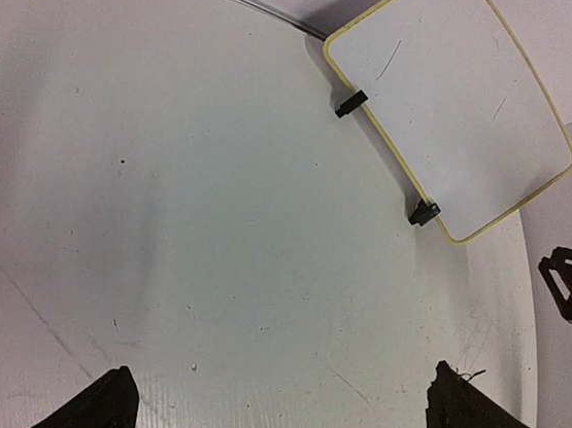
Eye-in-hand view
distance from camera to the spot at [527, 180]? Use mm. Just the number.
361

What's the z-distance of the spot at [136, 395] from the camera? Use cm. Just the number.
9.3

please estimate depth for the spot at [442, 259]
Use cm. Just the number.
43.9

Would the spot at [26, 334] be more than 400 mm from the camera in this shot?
no

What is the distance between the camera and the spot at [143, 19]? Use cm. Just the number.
27.5

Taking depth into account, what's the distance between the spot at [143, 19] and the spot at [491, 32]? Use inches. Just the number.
14.8

